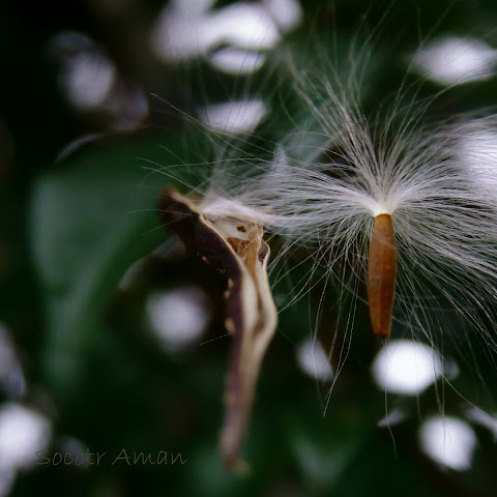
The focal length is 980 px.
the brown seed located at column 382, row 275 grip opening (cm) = 0.3
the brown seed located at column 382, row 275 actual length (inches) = 0.5
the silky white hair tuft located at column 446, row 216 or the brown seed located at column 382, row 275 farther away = silky white hair tuft
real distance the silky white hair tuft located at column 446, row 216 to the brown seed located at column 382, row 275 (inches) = 1.2
